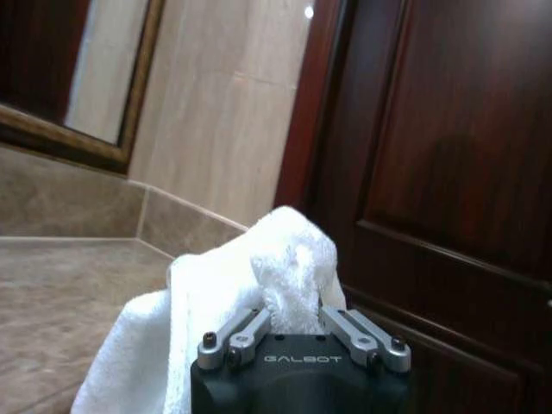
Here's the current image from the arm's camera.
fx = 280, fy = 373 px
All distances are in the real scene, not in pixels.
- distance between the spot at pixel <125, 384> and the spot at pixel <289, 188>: 49.9 cm
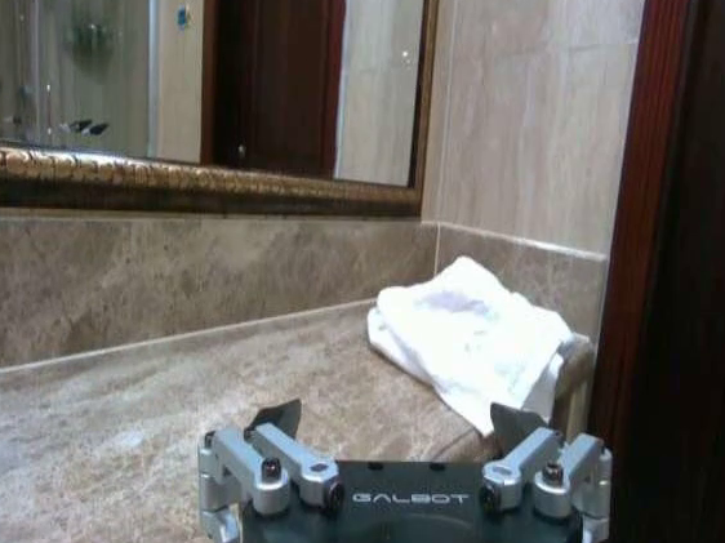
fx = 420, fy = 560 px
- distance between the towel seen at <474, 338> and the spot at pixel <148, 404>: 34.1 cm
